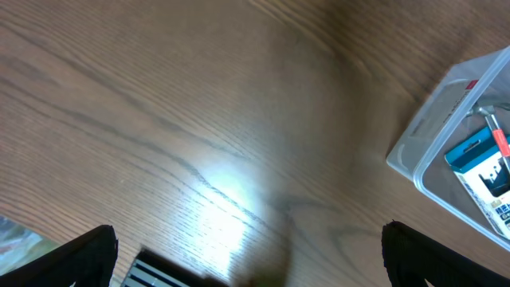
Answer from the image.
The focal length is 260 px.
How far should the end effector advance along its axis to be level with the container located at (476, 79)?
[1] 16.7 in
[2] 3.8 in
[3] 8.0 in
3
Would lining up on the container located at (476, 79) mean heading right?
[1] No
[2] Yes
2
